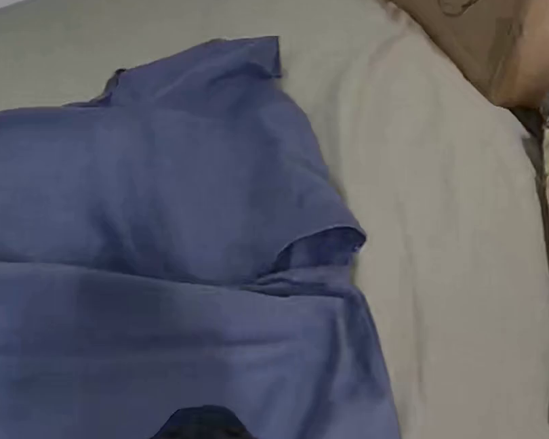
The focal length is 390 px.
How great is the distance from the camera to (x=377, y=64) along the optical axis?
1.437ft

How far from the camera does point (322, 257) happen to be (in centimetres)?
24.8

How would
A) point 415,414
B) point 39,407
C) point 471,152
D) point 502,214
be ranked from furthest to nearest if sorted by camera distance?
point 471,152
point 502,214
point 415,414
point 39,407

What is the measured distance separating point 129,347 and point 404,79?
0.40 metres

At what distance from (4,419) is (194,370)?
116 mm

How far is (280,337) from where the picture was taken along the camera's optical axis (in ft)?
0.67

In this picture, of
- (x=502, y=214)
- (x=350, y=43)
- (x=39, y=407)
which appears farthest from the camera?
(x=350, y=43)

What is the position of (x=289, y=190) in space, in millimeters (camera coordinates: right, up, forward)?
(11, 21, 275)

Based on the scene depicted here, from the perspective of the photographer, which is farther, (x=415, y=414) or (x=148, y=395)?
(x=415, y=414)

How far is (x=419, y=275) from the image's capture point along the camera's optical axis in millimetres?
257

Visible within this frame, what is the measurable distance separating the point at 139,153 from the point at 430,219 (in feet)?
0.78

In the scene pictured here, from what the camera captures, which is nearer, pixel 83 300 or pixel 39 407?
pixel 39 407

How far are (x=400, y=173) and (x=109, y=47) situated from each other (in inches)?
15.95

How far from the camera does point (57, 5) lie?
614 millimetres

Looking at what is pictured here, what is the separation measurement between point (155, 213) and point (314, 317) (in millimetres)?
135

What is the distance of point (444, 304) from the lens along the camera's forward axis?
244mm

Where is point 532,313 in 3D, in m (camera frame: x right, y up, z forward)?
(0.194, -0.063, 0.243)

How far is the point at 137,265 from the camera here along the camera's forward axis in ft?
0.79

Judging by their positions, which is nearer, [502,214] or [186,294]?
[186,294]

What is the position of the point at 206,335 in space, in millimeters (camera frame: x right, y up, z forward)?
(-36, -63, 199)

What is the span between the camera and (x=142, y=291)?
21.2cm

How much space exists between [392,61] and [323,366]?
394 millimetres

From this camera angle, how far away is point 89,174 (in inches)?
11.54
